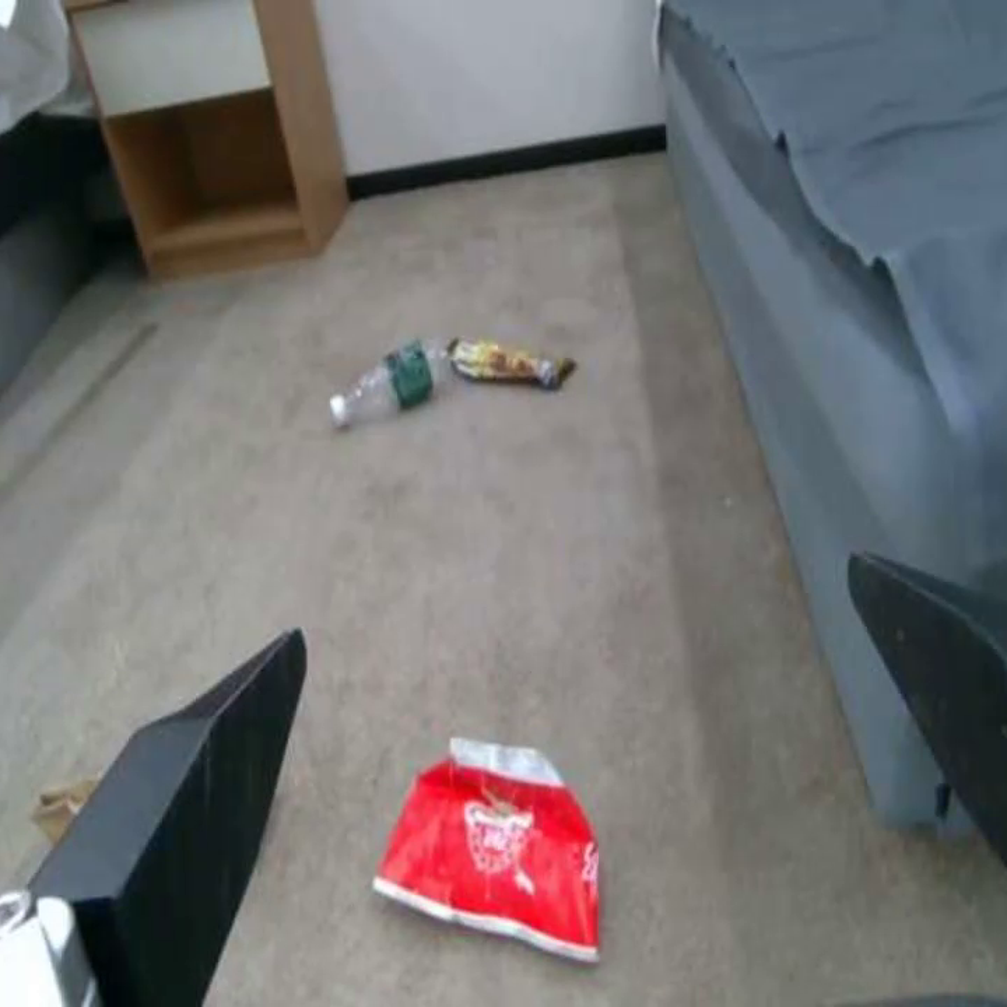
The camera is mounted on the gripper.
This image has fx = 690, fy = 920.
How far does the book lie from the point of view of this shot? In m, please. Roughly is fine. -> not visible
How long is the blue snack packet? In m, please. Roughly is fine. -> no blue snack packet visible
At which pixel can you see a red packet, and how far away, in m? -> (488, 851), 0.49 m
